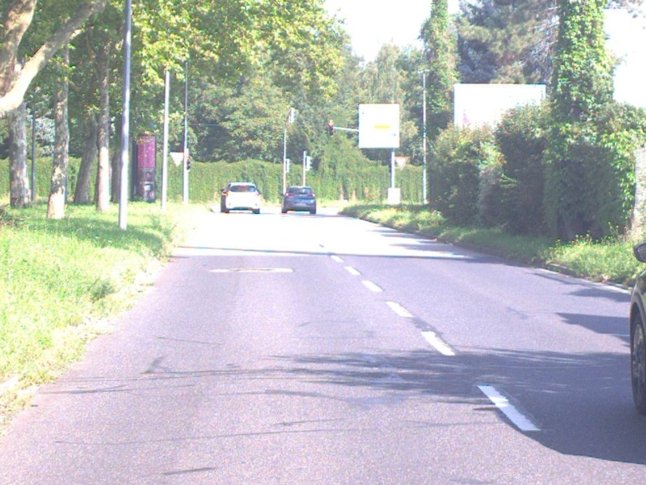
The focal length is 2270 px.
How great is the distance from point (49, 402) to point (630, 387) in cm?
419

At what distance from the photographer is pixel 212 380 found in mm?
16963

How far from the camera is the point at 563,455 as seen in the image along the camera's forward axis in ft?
40.1

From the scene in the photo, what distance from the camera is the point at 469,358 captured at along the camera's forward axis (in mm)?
18878

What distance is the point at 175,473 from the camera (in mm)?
11649

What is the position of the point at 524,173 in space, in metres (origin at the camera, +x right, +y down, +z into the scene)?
(4.67, -1.60, 52.61)

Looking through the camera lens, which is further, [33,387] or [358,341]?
[358,341]

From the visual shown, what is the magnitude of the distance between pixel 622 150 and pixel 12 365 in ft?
89.2

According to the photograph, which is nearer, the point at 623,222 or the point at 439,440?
the point at 439,440

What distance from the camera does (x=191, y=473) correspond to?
38.2 ft

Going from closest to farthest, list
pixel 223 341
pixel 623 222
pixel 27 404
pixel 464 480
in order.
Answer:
pixel 464 480, pixel 27 404, pixel 223 341, pixel 623 222

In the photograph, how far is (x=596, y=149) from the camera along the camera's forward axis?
42921mm

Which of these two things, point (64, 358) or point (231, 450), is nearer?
point (231, 450)

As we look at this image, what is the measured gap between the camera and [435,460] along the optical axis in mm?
12067

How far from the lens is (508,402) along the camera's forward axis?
49.9 ft

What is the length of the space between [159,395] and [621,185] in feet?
87.6

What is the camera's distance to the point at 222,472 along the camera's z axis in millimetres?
11631

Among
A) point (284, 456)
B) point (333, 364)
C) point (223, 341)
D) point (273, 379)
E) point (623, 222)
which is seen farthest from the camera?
point (623, 222)

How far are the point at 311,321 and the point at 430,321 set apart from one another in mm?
1246

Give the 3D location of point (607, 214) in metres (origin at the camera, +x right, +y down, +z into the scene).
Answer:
(5.41, -0.52, 43.25)

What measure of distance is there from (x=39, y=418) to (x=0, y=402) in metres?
0.75

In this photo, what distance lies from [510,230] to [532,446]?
39.3 m

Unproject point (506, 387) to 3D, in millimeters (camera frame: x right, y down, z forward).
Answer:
(1312, 1024, 16279)
